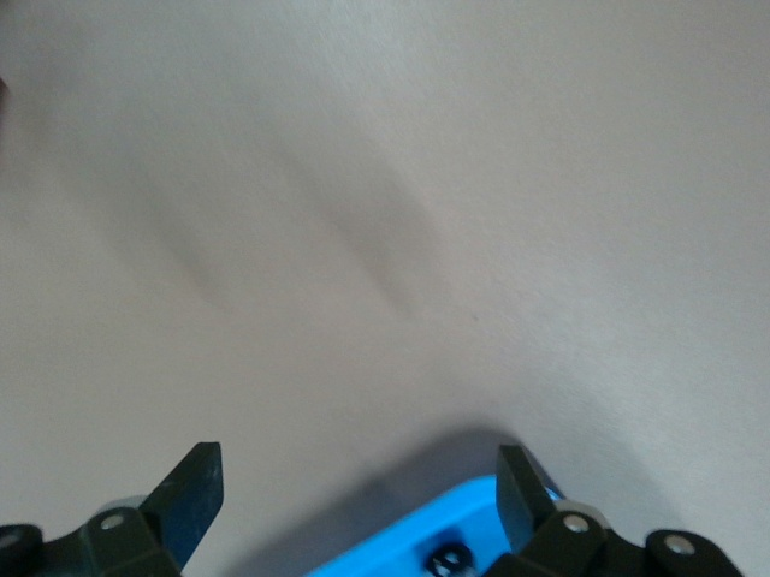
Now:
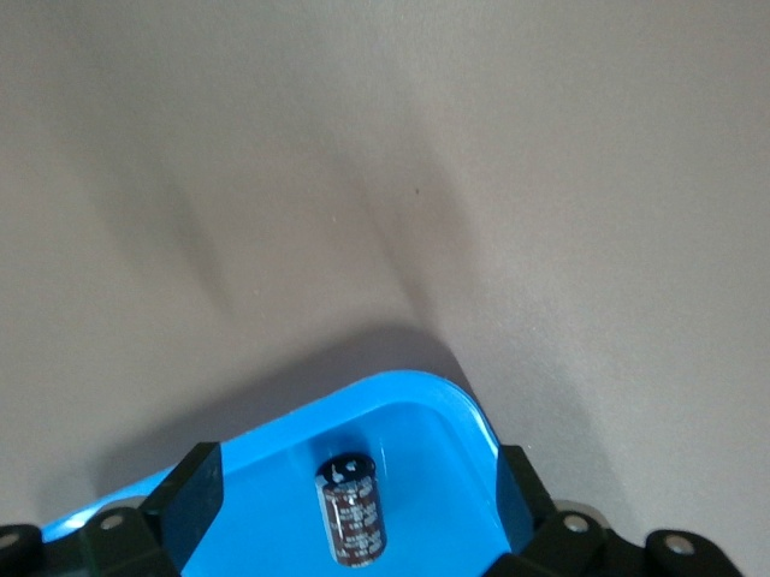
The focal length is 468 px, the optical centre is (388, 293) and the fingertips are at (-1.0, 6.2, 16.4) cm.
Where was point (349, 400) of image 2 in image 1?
[444, 507]
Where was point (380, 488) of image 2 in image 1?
[479, 571]
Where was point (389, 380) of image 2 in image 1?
[475, 485]
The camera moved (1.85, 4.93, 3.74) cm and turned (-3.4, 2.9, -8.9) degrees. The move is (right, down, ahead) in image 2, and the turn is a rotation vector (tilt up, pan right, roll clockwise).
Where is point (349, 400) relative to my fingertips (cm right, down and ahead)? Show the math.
Match in image 1: (444, 507)
Lens distortion: small
Without the rotation = (444, 507) rotated by (3.4, -2.9, 8.9) degrees = (388, 478)
Shift in y = 478 - 400 = 78 px
Pixels from centre = 478 - 293 = 185 px
Depth = (focal length * move down - pixels from centre * move ahead) / shift = (468 * 4.93 - 185 * 3.74) / 78 = (2307.24 - 691.9) / 78 = 1615.34 / 78 = 20.7 cm
Right of the camera = (x - centre x) * depth / focal length = (349 - 388) * 20.7 / 468 = -1.7 cm
Down from the camera = (y - centre y) * depth / focal length = (400 - 293) * 20.7 / 468 = 4.7 cm
Offset = (right, down, depth) - fingertips = (-1.7, 4.7, 20.7) - (-1.0, 6.2, 16.4) = (-0.7, -1.5, 4.3) cm
Between the fingers? no
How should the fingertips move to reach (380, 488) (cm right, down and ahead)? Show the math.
Match in image 1: (479, 571)
Lens distortion: small
Without the rotation = (479, 571) rotated by (3.4, -2.9, 8.9) degrees = (412, 542)
Shift in y = 542 - 488 = 54 px
Pixels from centre = 542 - 293 = 249 px
Depth = (focal length * move down - pixels from centre * move ahead) / shift = (468 * 4.93 - 249 * 3.74) / 54 = (2307.24 - 931.26) / 54 = 1375.98 / 54 = 25.5 cm
Right of the camera = (x - centre x) * depth / focal length = (380 - 388) * 25.5 / 468 = -0.4 cm
Down from the camera = (y - centre y) * depth / focal length = (488 - 293) * 25.5 / 468 = 10.6 cm
Offset = (right, down, depth) - fingertips = (-0.4, 10.6, 25.5) - (-1.0, 6.2, 16.4) = (0.6, 4.4, 9.1) cm
Between the fingers? no
